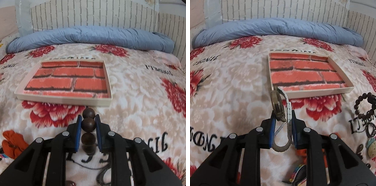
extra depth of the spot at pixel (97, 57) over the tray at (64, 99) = 245 mm
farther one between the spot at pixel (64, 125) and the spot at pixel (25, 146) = the spot at pixel (64, 125)
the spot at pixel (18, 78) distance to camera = 327 mm
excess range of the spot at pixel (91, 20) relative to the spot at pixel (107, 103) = 600 mm
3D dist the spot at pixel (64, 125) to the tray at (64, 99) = 69 mm
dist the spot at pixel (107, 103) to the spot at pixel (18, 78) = 444 mm
